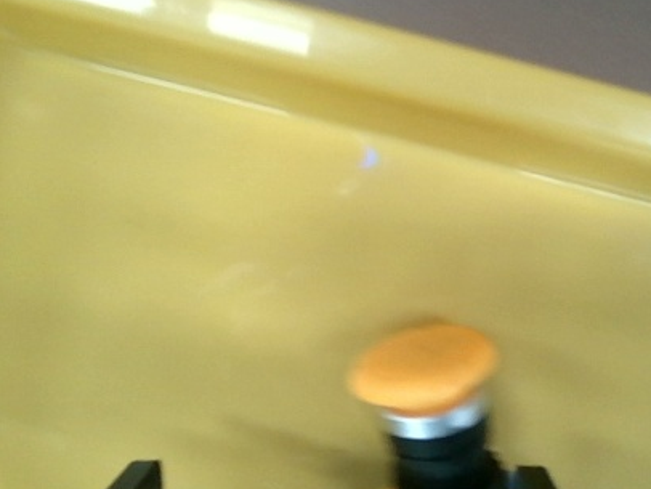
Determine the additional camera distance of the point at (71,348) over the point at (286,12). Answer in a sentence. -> I'd say 0.046 m.
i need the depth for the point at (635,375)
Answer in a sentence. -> It's 0.180 m away.
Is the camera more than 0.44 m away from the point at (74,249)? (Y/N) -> N
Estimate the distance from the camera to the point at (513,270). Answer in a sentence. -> The depth is 0.178 m.
